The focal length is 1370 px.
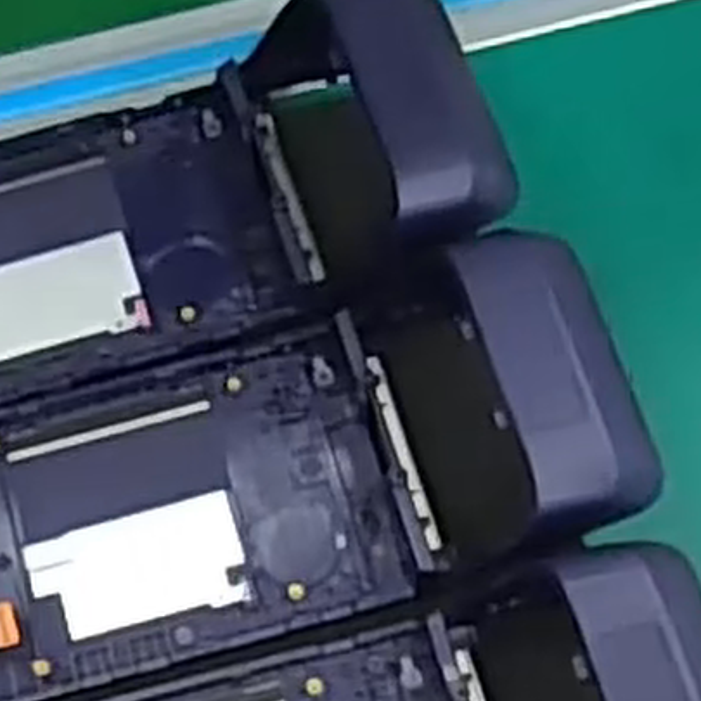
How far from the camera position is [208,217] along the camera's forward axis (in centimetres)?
40.2

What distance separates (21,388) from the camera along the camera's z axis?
1.237 ft

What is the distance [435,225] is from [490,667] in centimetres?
11.5

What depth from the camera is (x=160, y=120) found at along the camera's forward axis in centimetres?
41.5

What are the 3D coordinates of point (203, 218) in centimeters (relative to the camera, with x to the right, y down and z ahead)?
(-4.3, -3.8, 40.2)

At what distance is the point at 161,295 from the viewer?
0.391 metres

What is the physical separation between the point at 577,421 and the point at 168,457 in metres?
0.112

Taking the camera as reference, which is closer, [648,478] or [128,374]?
[648,478]

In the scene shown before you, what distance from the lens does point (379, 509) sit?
37.2cm

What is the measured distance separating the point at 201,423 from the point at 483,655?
0.322ft

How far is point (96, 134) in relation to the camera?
0.414m

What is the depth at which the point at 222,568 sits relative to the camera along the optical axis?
360mm

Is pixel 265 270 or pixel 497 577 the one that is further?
pixel 265 270

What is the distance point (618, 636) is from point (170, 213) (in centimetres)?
17.8

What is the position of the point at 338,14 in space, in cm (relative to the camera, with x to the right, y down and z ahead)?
(-0.4, -9.0, 37.9)

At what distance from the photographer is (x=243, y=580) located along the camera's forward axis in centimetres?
35.9

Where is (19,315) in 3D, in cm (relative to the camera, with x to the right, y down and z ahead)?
(-9.4, -1.0, 38.8)

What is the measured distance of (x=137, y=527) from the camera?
36.8 centimetres

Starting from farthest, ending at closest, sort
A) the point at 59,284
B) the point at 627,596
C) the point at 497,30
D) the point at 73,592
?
the point at 497,30, the point at 59,284, the point at 73,592, the point at 627,596

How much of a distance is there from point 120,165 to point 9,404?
8.2cm

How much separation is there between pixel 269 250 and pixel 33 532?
0.105 metres

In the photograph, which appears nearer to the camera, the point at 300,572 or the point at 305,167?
the point at 300,572

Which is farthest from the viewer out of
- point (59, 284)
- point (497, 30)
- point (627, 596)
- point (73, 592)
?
point (497, 30)
